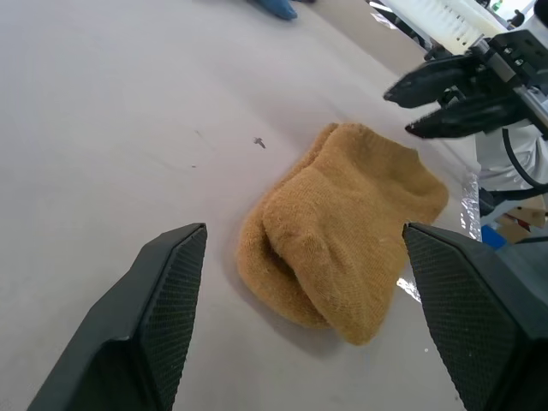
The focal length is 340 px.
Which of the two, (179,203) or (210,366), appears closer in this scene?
(210,366)

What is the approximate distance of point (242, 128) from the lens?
8.10 inches

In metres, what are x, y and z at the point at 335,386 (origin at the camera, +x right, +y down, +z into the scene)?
(0.024, 0.070, 0.130)

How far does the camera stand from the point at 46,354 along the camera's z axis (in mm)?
94

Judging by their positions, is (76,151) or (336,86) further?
(336,86)

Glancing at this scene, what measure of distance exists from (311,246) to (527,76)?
175 millimetres

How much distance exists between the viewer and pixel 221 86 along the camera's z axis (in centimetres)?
22.2

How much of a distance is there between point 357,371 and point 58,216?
0.130 metres

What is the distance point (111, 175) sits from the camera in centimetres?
14.0

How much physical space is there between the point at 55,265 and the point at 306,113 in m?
0.197

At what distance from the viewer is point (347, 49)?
0.405 metres

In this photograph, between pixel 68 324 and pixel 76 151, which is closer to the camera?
pixel 68 324

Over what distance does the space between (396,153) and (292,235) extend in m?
0.128

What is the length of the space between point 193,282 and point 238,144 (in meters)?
0.121

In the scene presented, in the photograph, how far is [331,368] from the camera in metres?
0.134

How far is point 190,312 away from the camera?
8.4cm

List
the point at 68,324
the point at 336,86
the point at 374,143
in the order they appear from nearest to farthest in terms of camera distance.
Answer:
1. the point at 68,324
2. the point at 374,143
3. the point at 336,86

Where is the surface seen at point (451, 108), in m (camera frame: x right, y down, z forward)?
(0.109, -0.061, 0.203)

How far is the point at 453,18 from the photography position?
0.401 metres

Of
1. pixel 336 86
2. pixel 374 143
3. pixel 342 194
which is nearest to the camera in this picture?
pixel 342 194

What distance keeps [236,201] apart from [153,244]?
0.282 feet

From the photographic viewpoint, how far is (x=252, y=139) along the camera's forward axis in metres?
0.203

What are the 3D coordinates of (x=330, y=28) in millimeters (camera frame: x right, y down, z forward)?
(72, -228, 424)
